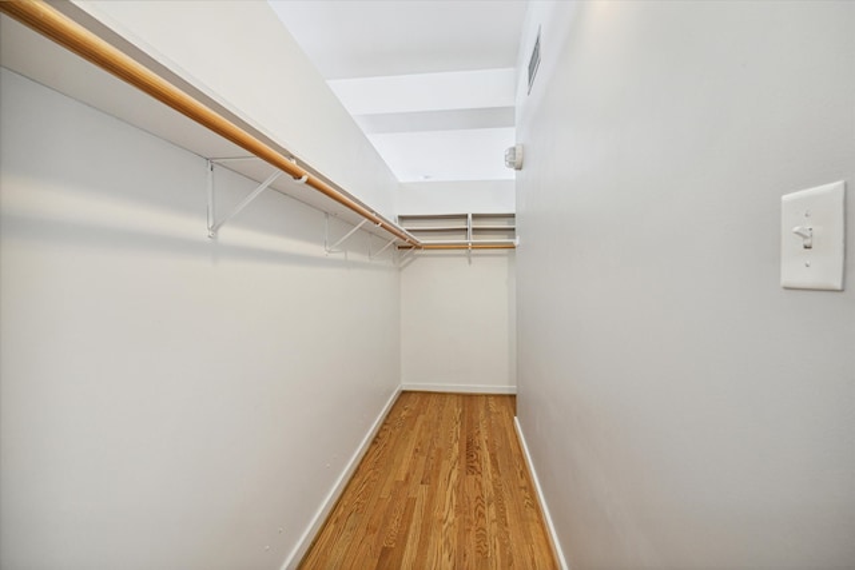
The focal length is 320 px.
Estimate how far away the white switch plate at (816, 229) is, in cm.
32.8
